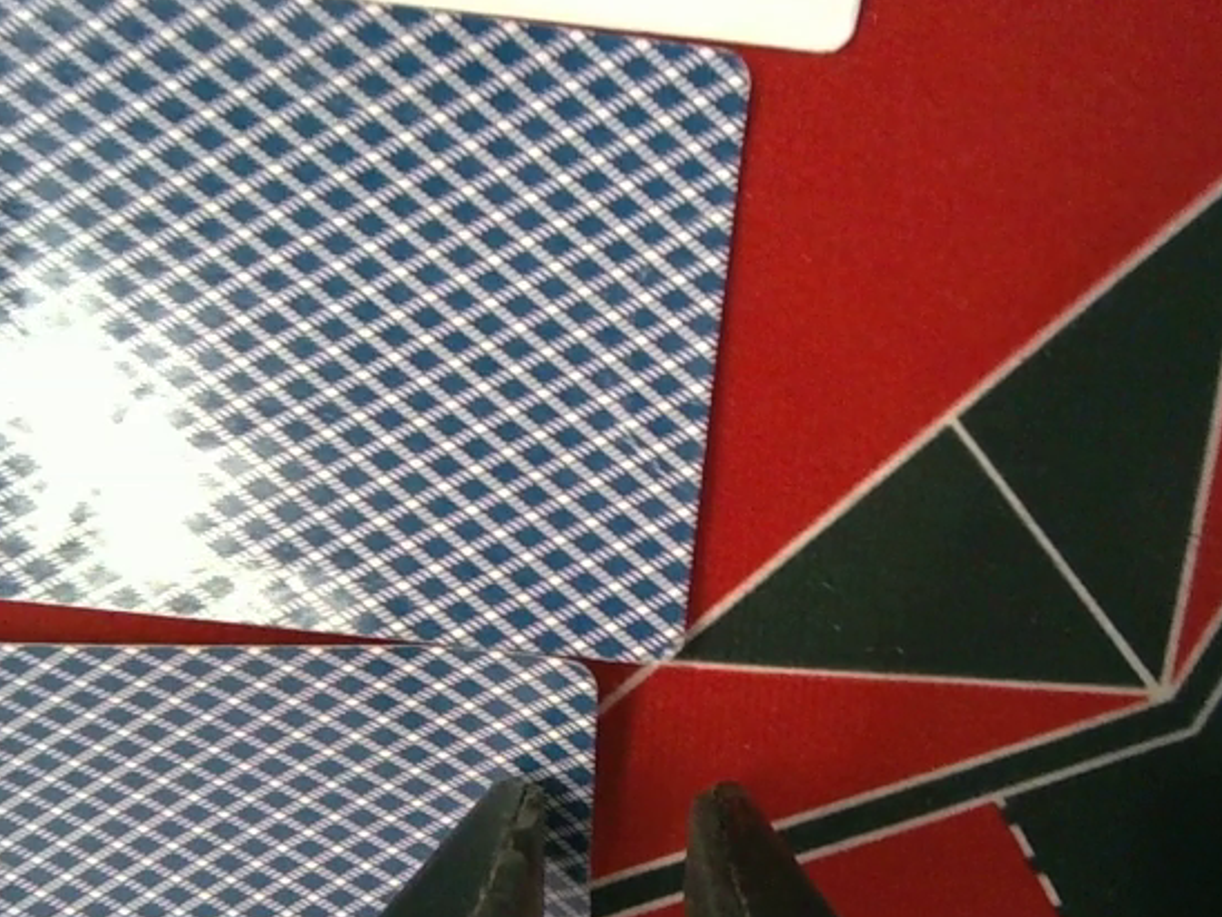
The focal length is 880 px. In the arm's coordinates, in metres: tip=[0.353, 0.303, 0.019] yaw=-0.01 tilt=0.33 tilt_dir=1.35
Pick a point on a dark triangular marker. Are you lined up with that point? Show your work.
Dark triangular marker: at (1096, 431)
Going straight down, the gripper lands at: (623, 798)
Offset right in the picture ≈ 0.052 m
Offset up in the picture ≈ 0.042 m
Picture right, in the arm's axes = (cos(yaw), sin(yaw)) = (cos(-0.01), sin(-0.01)) = (1.000, -0.010)
Picture up, in the arm's axes = (-sin(yaw), cos(yaw)) = (0.010, 1.000)
Move = offset right × picture right + offset up × picture up = 0.052 × (1.000, -0.010) + 0.042 × (0.010, 1.000) = (0.052, 0.041) m
Target = tip + move = (0.353, 0.303) + (0.052, 0.041) = (0.405, 0.344) m
Distance to move = √(0.052² + 0.041²) = 0.066 m
Lined up (within 0.02 m)? 0.066 ≥ 0.02, so no
